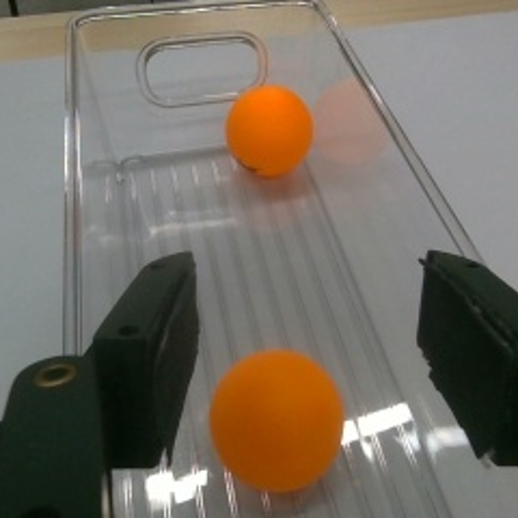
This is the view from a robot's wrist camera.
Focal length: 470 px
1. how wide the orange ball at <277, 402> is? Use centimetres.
Close to 3.8 cm.
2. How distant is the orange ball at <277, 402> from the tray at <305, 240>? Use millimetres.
The distance is about 96 mm.
